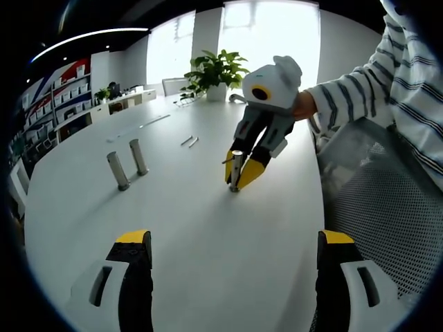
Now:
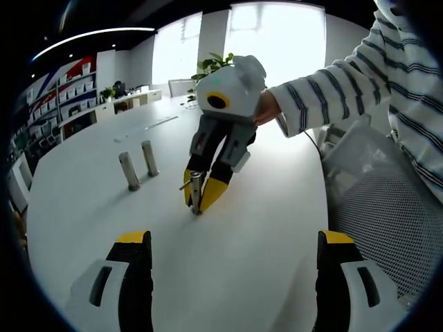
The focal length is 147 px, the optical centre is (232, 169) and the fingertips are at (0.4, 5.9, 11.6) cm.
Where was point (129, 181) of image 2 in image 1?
[118, 181]
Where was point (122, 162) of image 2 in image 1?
[111, 162]
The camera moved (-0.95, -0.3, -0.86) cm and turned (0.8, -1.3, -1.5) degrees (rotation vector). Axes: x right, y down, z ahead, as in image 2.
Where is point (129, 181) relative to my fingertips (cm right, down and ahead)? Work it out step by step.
In image 1: (118, 181)
Lens distortion: too large to triangulate
Depth ≈ 20.1 cm
Right of the camera ≈ -17.2 cm
Down from the camera ≈ 2.0 cm
From the fingertips = (right, down, depth) - fingertips = (-17.2, 2.0, 20.1) - (0.4, 5.9, 11.6) = (-17.6, -3.9, 8.5) cm
If I closed now, would that point be between the fingertips? no
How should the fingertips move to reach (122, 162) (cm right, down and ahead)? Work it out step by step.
In image 1: (111, 162)
Lens distortion: too large to triangulate
Depth ≈ 18.0 cm
Right of the camera ≈ -16.8 cm
Down from the camera ≈ -1.1 cm
From the fingertips = (right, down, depth) - fingertips = (-16.8, -1.1, 18.0) - (0.4, 5.9, 11.6) = (-17.2, -7.0, 6.4) cm
If I closed now, would that point be between the fingertips? no
